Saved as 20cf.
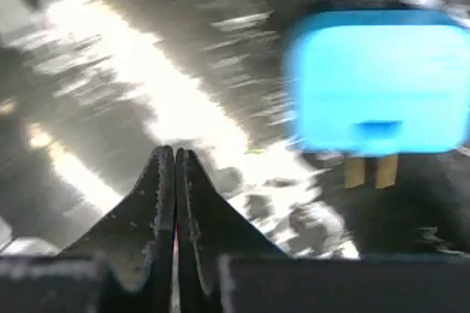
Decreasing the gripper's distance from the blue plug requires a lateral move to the right.
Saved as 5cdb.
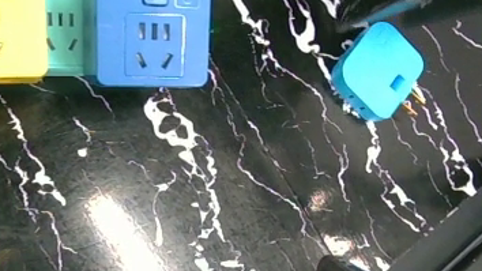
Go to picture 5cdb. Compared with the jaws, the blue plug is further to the left in the image.
